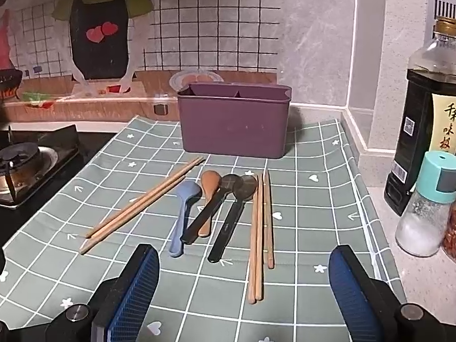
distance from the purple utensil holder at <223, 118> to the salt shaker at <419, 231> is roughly 34 centimetres
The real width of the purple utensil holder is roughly 18 centimetres.
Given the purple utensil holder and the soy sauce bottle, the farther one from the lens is the purple utensil holder.
